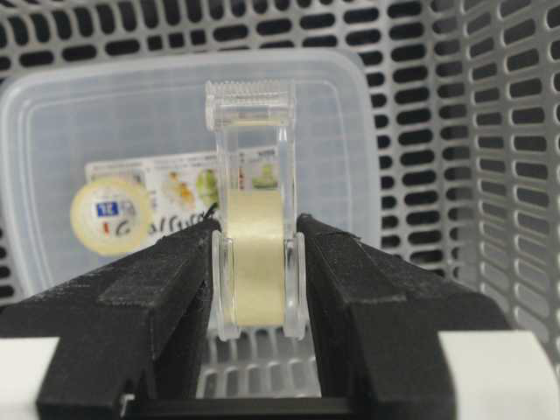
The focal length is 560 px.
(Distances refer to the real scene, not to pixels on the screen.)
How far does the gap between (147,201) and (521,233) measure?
224 mm

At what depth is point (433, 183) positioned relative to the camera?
402mm

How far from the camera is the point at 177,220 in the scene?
12.55 inches

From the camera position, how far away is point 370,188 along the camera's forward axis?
320mm

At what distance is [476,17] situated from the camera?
35.4 centimetres

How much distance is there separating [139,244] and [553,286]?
234mm

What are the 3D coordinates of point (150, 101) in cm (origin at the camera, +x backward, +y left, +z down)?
(-31.2, 6.7, -5.9)

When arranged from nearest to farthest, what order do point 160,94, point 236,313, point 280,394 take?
1. point 236,313
2. point 160,94
3. point 280,394

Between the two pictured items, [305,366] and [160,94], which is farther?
[305,366]

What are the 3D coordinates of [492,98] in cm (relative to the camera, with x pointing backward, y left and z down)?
(-35.5, -14.2, -6.9)

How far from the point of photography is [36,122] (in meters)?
0.313

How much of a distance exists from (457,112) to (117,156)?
0.235 metres

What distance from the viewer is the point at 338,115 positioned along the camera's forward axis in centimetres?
31.4

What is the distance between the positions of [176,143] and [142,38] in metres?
0.109

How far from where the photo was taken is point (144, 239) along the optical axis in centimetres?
31.4

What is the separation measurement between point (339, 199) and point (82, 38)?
0.211 metres

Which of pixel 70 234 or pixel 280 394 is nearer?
pixel 70 234

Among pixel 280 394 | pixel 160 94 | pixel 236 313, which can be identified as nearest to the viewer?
pixel 236 313

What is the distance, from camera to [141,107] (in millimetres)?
312

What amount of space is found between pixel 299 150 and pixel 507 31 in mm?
142

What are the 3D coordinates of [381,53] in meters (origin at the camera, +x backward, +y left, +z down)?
(-0.392, -0.078, -0.108)

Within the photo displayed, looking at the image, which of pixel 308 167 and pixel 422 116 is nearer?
pixel 308 167

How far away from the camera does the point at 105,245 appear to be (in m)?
0.310
